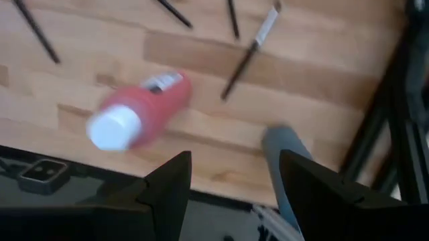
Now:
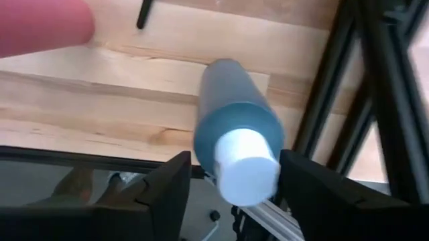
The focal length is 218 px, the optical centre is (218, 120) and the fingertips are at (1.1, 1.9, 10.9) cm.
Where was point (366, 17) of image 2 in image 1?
[395, 115]
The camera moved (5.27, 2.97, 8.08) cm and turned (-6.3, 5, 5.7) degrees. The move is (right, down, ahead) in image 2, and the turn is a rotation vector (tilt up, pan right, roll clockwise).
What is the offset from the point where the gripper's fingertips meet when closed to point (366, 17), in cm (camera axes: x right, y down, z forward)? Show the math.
In image 1: (395, 115)
Lens distortion: small
With the camera's turn undone = (395, 115) rotated by (6.3, -5, -5.7) degrees = (365, 76)
Disparity in y = 76 - 17 = 59 px
Pixels from centre = 76 - 120 = -44 px
Depth = (focal length * move down - pixels from centre * move ahead) / disparity = (218 * 2.97 - (-44) * 8.08) / 59 = (647.46 - (-355.52)) / 59 = 1002.98 / 59 = 17.0 cm
Right of the camera ≈ 11.8 cm
Down from the camera ≈ -8.2 cm
Offset = (right, down, depth) - fingertips = (11.8, -8.2, 17.0) - (1.1, 1.9, 10.9) = (10.7, -10.1, 6.1) cm
If I closed now, would that point be between the fingertips? no
